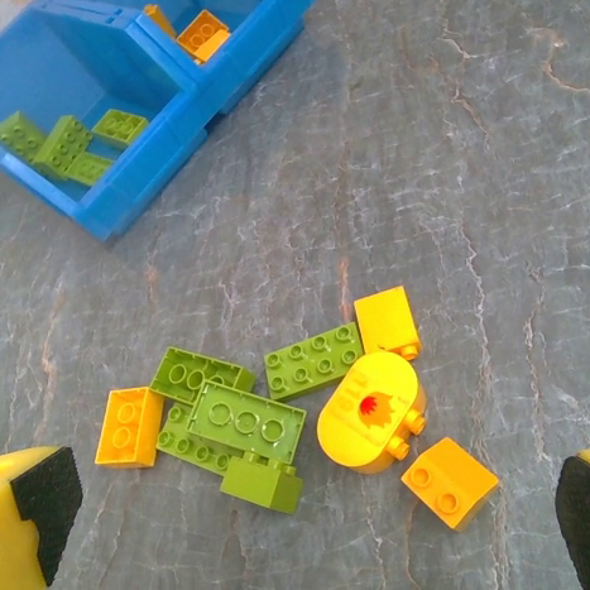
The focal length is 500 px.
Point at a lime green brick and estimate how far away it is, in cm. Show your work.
Position in the image: (272, 485)
Opposite edges: (227, 470), (299, 492)
Size in the image = sqrt((299 - 227)^2 + (492 - 470)^2) = 75 px
Actual size: about 4.2 cm
Depth = focal length * actual size / size in the image = 500 * 4.2 / 75 = 28.0 cm
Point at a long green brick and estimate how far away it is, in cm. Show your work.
Position in the image: (308, 365)
Opposite edges: (268, 381), (362, 345)
Size in the image = sqrt((362 - 268)^2 + (381 - 345)^2) = 101 px
Actual size: about 6.1 cm
Depth = focal length * actual size / size in the image = 500 * 6.1 / 101 = 30.2 cm
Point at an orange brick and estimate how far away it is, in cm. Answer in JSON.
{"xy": [446, 476], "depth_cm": 23.0}
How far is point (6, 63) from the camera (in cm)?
50.2
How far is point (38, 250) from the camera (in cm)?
48.9
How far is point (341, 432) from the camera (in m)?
0.254
